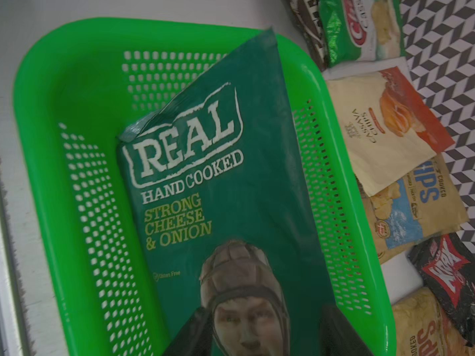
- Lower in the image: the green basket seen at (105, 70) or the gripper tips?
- The gripper tips are lower in the image.
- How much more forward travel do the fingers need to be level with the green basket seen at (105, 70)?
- 141 mm from the fingertips.
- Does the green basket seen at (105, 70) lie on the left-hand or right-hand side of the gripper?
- My answer: left.
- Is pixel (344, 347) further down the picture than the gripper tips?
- Yes.
